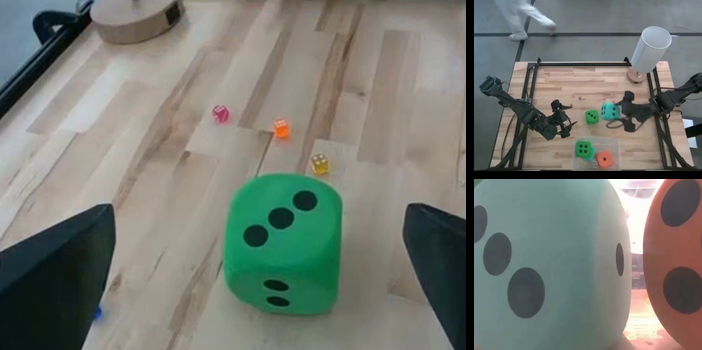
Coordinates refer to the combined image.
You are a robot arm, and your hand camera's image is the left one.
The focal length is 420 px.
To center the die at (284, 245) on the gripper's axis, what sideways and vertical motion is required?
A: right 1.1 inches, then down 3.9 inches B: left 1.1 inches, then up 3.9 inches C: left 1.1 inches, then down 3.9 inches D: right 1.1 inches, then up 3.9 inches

A

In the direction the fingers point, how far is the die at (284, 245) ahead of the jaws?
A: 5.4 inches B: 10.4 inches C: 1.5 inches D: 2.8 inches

A

